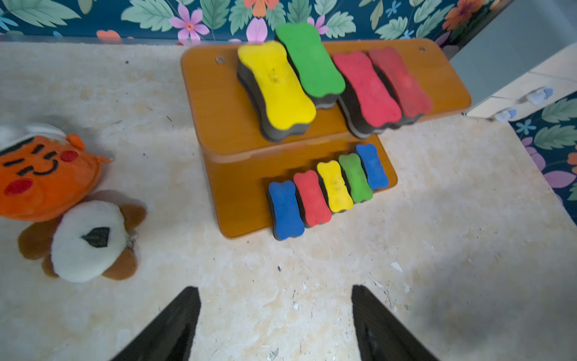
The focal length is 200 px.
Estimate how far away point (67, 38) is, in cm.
31.4
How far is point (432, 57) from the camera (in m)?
0.24
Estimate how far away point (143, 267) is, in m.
0.23
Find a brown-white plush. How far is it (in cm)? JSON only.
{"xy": [81, 242], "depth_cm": 19.4}
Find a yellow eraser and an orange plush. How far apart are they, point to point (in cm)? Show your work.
Yellow eraser: pixel (329, 169), depth ≈ 29.2 cm
Orange plush: pixel (49, 172), depth ≈ 19.1 cm
Difference across the image ≈ 29.2 cm
Depth difference = 29.2 - 19.1 = 10.1 cm
Straight-line distance = √(difference across the image² + depth difference²) = √(29.2² + 10.1²) = 30.9 cm
